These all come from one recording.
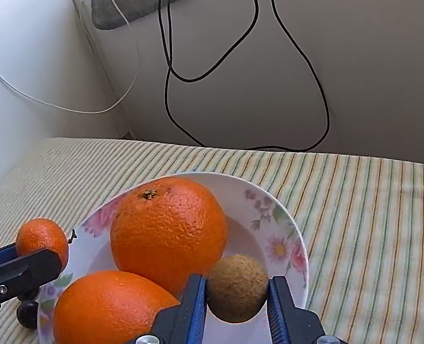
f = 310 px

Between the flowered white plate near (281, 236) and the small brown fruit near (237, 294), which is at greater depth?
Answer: The flowered white plate
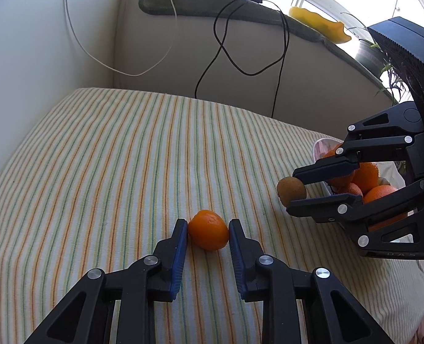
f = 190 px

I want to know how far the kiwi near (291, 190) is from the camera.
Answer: 0.140 metres
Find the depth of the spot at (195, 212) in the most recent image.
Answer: 0.136 metres
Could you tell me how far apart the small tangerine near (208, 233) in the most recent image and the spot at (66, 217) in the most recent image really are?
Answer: 0.102 metres
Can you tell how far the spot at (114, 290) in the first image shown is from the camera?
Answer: 0.127 metres
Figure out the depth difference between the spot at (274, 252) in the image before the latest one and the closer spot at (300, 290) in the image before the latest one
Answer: 0.032 metres
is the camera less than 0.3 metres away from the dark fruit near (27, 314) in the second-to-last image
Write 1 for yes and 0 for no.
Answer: 1
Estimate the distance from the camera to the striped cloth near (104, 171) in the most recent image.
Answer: 0.136 metres
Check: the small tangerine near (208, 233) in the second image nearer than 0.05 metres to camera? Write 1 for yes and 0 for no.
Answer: 0
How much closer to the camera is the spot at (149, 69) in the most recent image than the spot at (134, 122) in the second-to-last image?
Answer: 0.264 metres
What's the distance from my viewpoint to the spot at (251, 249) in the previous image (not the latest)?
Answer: 0.184 metres
